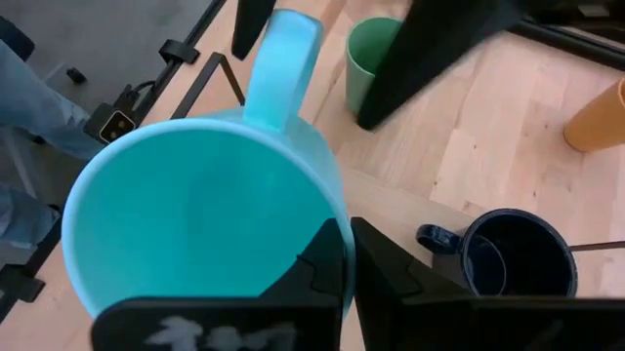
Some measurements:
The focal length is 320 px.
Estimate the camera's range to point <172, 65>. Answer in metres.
0.488 metres
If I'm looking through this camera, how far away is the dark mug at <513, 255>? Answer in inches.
13.4 inches
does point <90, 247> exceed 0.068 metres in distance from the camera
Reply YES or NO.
YES
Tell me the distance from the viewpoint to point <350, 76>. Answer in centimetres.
38.6 centimetres
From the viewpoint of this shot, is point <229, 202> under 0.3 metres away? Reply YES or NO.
YES
